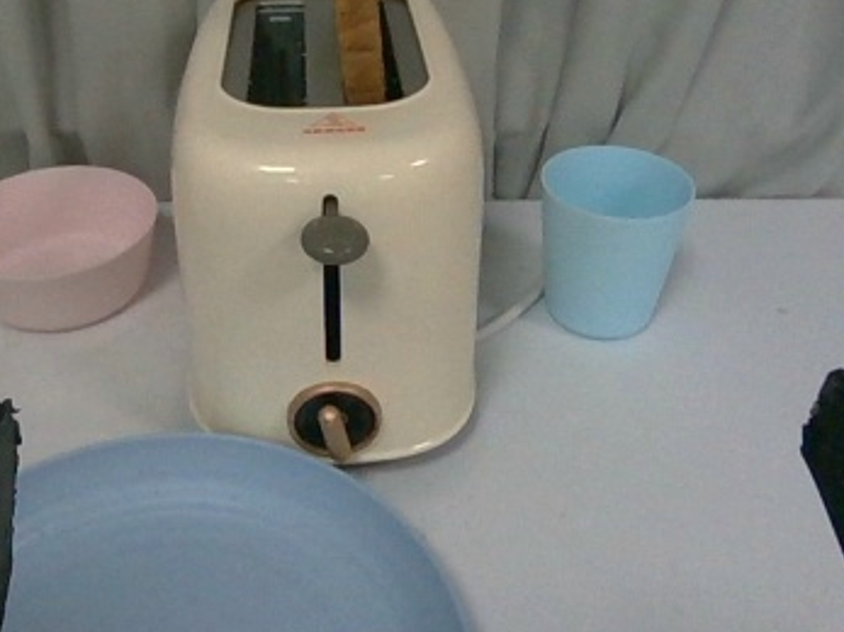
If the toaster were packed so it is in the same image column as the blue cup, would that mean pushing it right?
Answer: yes
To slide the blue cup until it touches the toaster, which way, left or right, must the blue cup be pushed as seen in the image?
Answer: left
